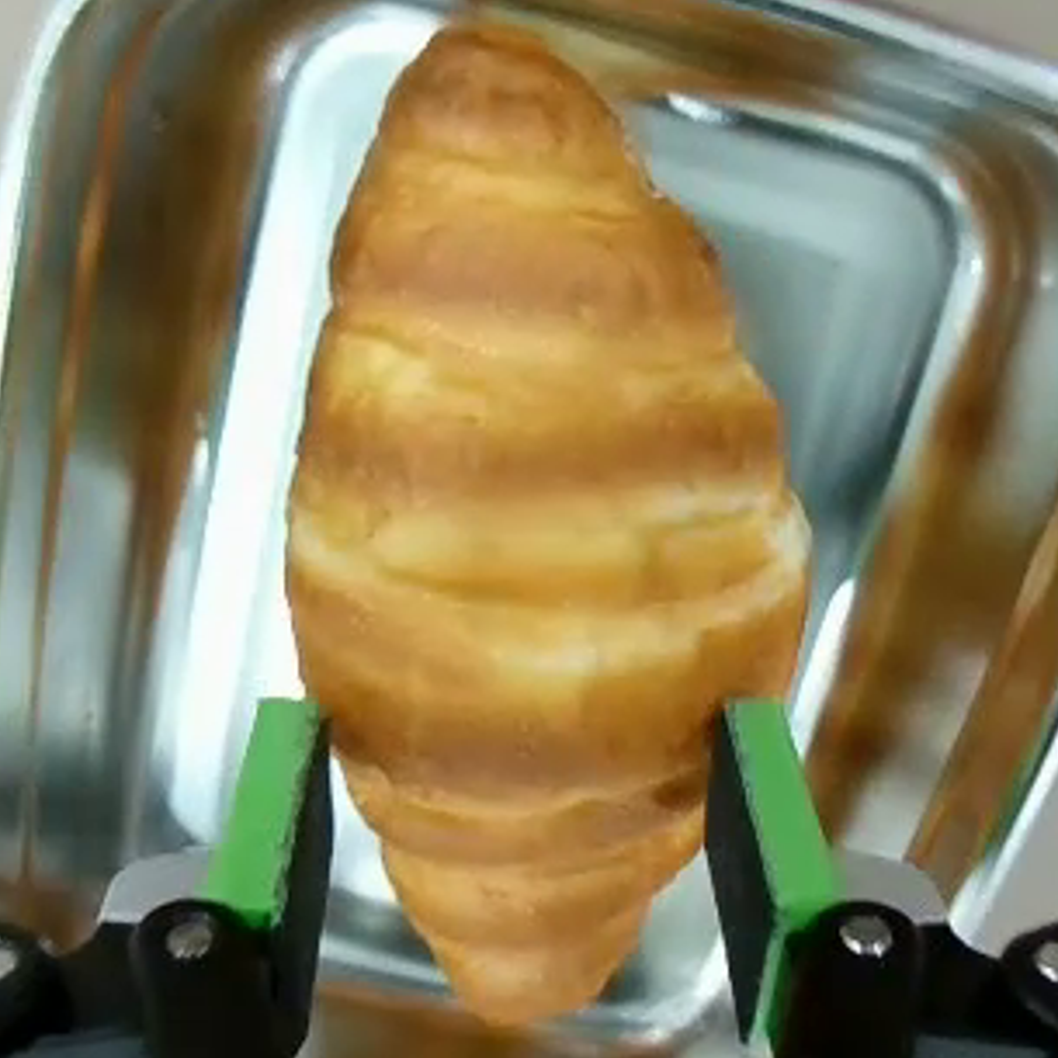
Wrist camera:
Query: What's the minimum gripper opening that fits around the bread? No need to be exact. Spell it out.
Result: Six centimetres
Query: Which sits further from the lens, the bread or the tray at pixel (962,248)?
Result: The tray
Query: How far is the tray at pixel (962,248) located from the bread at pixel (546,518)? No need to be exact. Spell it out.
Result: Seven centimetres
